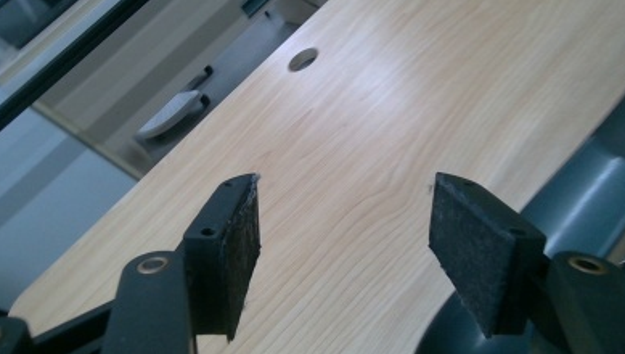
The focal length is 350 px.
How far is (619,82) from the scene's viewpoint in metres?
0.257

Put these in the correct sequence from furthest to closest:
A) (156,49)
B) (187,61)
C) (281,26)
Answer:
(281,26) → (187,61) → (156,49)

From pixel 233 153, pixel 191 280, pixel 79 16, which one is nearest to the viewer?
pixel 191 280

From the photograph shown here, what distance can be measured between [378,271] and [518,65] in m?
0.222

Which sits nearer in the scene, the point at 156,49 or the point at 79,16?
the point at 79,16

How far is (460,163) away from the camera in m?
0.282

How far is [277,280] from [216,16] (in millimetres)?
1394

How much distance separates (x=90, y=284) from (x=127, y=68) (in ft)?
3.635

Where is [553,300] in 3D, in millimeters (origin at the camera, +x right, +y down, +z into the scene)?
(43, 22, 63)

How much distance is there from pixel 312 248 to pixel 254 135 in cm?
20.0

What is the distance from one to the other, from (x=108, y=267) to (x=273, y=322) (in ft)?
0.906

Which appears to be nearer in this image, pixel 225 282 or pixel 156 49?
pixel 225 282

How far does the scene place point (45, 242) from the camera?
1.322 metres

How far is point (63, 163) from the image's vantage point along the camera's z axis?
125.6 centimetres

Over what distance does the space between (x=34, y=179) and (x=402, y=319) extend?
144.8 centimetres

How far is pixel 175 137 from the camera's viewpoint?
1879mm

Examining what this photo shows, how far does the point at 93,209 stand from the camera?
1.377 metres

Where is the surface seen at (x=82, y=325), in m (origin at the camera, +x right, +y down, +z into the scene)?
(-0.042, 0.027, 0.062)

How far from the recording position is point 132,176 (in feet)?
4.709

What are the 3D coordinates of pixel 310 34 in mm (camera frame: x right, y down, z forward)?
(-3, -219, 539)

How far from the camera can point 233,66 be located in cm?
205.9

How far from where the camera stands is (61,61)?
90.9 centimetres

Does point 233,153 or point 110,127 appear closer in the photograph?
point 233,153
